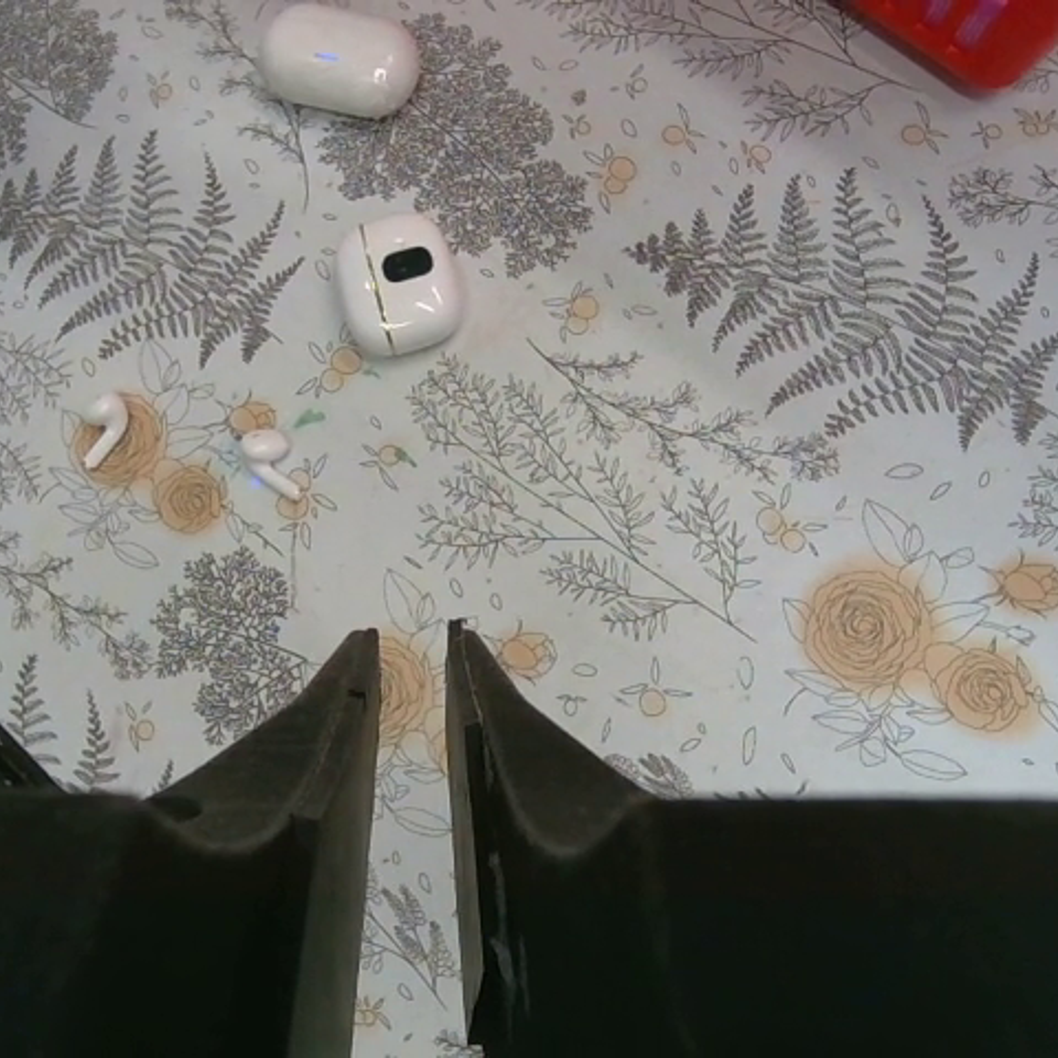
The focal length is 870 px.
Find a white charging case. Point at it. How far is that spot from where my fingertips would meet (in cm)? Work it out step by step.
Where the fingertips would meet: at (411, 650), depth ≈ 14.9 cm
White charging case: at (338, 60), depth ≈ 34.0 cm
Ahead = object depth − fingertip depth = 34.0 − 14.9 = 19.1 cm
Right of the fingertips ≈ -3.1 cm
Down from the fingertips ≈ -20.8 cm
Total distance = √(ahead² + right² + down²) = √(19.1² + (-3.1)² + (-20.8)²) = 28.4 cm
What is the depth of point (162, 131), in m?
0.38
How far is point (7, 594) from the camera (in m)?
0.35
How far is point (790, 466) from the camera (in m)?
0.31
